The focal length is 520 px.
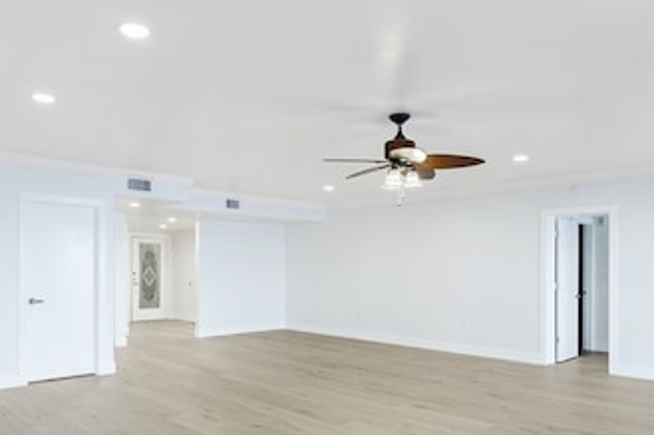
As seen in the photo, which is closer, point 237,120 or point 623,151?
point 237,120

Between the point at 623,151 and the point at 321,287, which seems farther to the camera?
the point at 321,287

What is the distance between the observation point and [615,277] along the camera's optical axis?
650cm

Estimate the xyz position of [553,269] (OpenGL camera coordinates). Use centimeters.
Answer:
(302, -73, -713)

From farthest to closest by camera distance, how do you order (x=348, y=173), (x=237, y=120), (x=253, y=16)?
(x=348, y=173), (x=237, y=120), (x=253, y=16)

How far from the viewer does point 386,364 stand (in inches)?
272

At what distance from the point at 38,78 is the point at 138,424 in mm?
2675

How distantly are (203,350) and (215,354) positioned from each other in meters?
0.42

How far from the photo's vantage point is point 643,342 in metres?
6.18

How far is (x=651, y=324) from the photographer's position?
615 centimetres

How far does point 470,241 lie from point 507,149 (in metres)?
2.80

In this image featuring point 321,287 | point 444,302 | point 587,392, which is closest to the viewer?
point 587,392

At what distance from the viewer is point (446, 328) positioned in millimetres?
8099

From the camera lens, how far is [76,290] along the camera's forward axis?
5.84 m

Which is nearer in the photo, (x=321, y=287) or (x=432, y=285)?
(x=432, y=285)

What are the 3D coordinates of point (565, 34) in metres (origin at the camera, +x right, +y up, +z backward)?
(1.20, 0.91, -2.83)

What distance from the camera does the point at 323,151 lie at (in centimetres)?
538

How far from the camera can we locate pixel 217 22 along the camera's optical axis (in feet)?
8.66

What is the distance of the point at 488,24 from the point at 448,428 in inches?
118

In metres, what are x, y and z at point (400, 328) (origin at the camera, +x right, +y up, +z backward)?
(1.22, -1.91, -8.71)

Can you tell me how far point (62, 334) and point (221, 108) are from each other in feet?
11.6

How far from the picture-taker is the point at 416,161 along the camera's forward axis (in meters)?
4.00

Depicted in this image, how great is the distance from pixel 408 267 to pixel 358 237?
1219 millimetres
